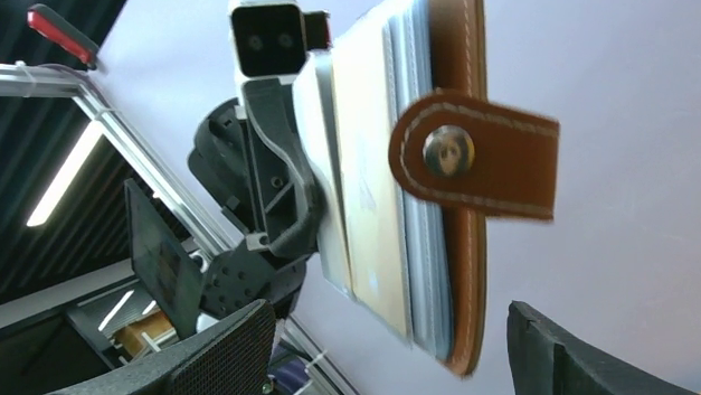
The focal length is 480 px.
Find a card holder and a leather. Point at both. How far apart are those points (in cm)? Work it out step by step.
Card holder: at (474, 148), depth ≈ 9.1 cm
Leather: at (503, 187), depth ≈ 9.5 cm
Difference across the image ≈ 0.9 cm
Depth difference = 9.5 − 9.1 = 0.4 cm
Distance = √(difference across the image² + depth difference²) = √(0.9² + 0.4²) = 1.0 cm
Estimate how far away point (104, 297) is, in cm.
430.7
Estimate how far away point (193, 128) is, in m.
0.73
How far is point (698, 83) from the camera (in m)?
0.53
